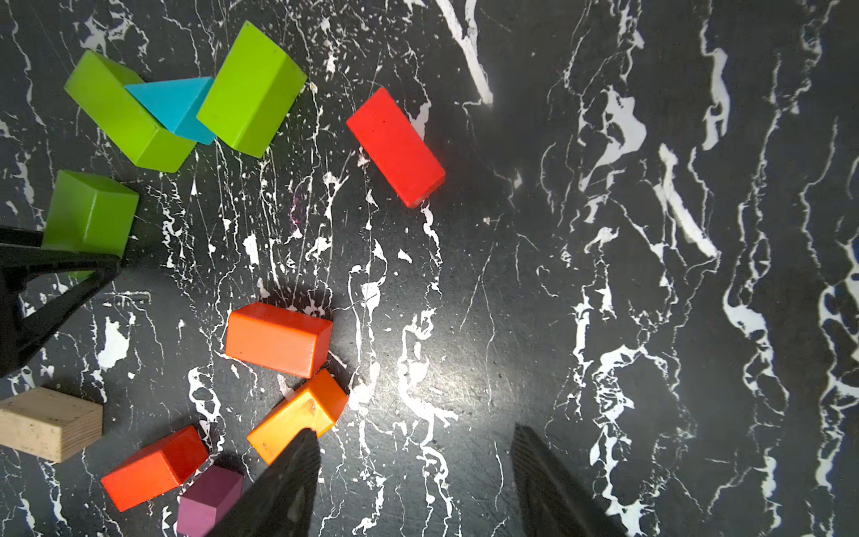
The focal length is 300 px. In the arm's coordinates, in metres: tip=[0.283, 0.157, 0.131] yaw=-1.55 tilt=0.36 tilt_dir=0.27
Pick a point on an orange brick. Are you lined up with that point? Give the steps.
Orange brick: pixel (314, 409)
Going straight down, the gripper lands at: (437, 327)
Error right in the image ≈ -0.079 m
Error up in the image ≈ -0.045 m
Image right, in the arm's axes = (cos(yaw), sin(yaw)) = (cos(-1.55), sin(-1.55)) = (0.021, -1.000)
Image up, in the arm's axes = (-sin(yaw), cos(yaw)) = (1.000, 0.021)
Move = error right * image right + error up * image up = -0.079 * (0.021, -1.000) + (-0.045) * (1.000, 0.021) = (-0.047, 0.078) m
Target = tip + move = (0.283, 0.157) + (-0.047, 0.078) = (0.236, 0.235) m
Length of the move = sqrt((-0.047)^2 + 0.078^2) = 0.091 m
Lined up (within 0.02 m)? 0.091 >= 0.02, so no
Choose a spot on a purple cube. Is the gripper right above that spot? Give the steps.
Purple cube: pixel (207, 500)
Going straight down, the gripper lands at: (437, 327)
Error right in the image ≈ -0.167 m
Error up in the image ≈ -0.121 m
Image right, in the arm's axes = (cos(yaw), sin(yaw)) = (cos(-1.55), sin(-1.55)) = (0.021, -1.000)
Image up, in the arm's axes = (-sin(yaw), cos(yaw)) = (1.000, 0.021)
Move = error right * image right + error up * image up = -0.167 * (0.021, -1.000) + (-0.121) * (1.000, 0.021) = (-0.125, 0.164) m
Target = tip + move = (0.283, 0.157) + (-0.125, 0.164) = (0.158, 0.321) m
Length of the move = sqrt((-0.125)^2 + 0.164^2) = 0.206 m
Lined up (within 0.02 m)? 0.206 >= 0.02, so no
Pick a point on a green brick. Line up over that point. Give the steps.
Green brick: pixel (261, 81)
Going straight down, the gripper lands at: (437, 327)
Error right in the image ≈ -0.101 m
Error up in the image ≈ 0.142 m
Image right, in the arm's axes = (cos(yaw), sin(yaw)) = (cos(-1.55), sin(-1.55)) = (0.021, -1.000)
Image up, in the arm's axes = (-sin(yaw), cos(yaw)) = (1.000, 0.021)
Move = error right * image right + error up * image up = -0.101 * (0.021, -1.000) + 0.142 * (1.000, 0.021) = (0.140, 0.104) m
Target = tip + move = (0.283, 0.157) + (0.140, 0.104) = (0.423, 0.261) m
Length of the move = sqrt(0.140^2 + 0.104^2) = 0.174 m
Lined up already (within 0.02 m)? 0.174 >= 0.02, so no
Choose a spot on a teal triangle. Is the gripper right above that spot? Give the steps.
Teal triangle: pixel (171, 99)
Going straight down, the gripper lands at: (437, 327)
Error right in the image ≈ -0.158 m
Error up in the image ≈ 0.135 m
Image right, in the arm's axes = (cos(yaw), sin(yaw)) = (cos(-1.55), sin(-1.55)) = (0.021, -1.000)
Image up, in the arm's axes = (-sin(yaw), cos(yaw)) = (1.000, 0.021)
Move = error right * image right + error up * image up = -0.158 * (0.021, -1.000) + 0.135 * (1.000, 0.021) = (0.132, 0.161) m
Target = tip + move = (0.283, 0.157) + (0.132, 0.161) = (0.415, 0.318) m
Length of the move = sqrt(0.132^2 + 0.161^2) = 0.208 m
Lined up (within 0.02 m)? 0.208 >= 0.02, so no
